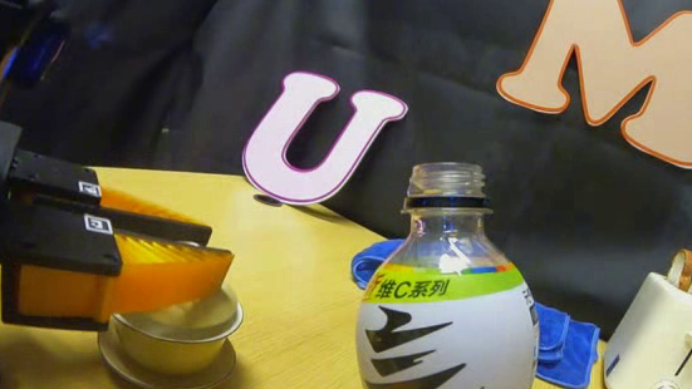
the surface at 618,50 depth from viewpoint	51.8 cm
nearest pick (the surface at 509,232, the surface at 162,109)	the surface at 509,232
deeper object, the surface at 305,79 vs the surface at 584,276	the surface at 305,79
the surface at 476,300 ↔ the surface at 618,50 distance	66.1 cm
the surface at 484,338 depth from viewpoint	9.4 cm
